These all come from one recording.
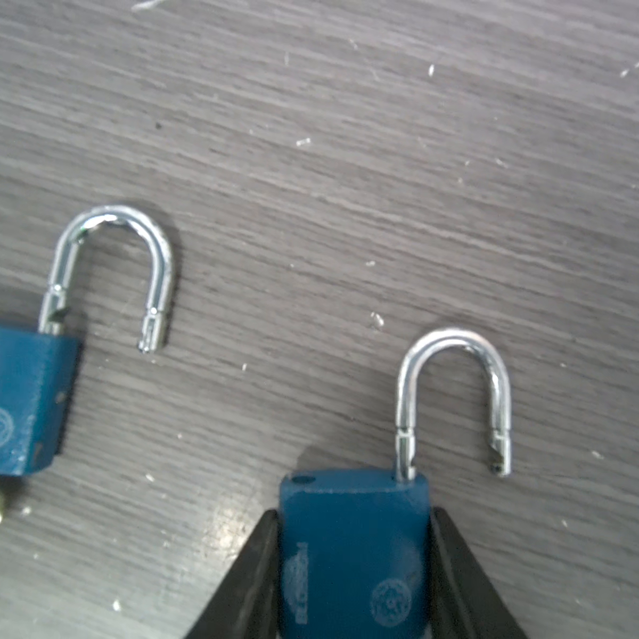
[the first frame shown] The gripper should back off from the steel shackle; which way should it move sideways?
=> left
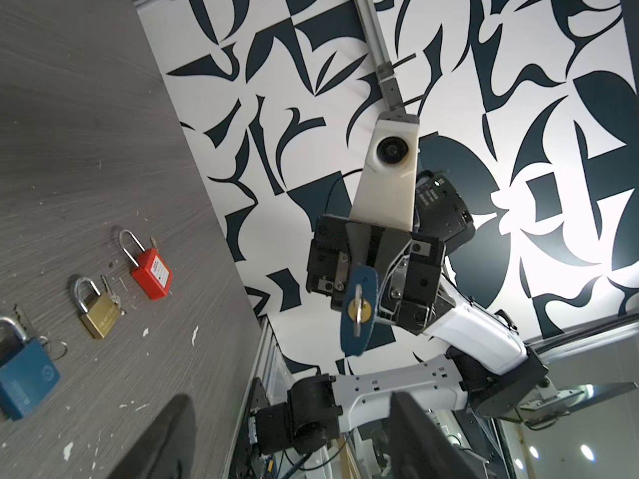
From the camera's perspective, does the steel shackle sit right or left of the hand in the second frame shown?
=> left
